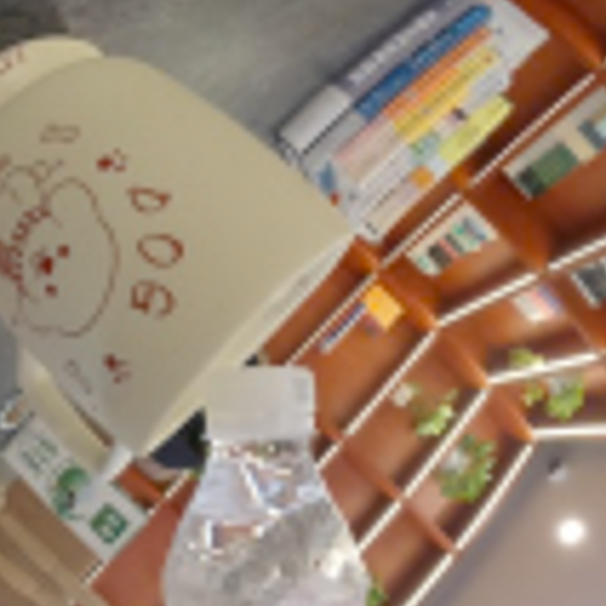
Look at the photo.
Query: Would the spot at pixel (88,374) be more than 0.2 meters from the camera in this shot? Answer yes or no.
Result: no
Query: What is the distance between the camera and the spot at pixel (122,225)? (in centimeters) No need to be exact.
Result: 9
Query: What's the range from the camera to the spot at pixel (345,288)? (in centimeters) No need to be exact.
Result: 263
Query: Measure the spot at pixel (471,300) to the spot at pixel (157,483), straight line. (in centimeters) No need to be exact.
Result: 166
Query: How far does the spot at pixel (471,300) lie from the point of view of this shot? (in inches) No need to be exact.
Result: 88
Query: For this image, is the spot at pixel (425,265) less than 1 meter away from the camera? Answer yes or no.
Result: no
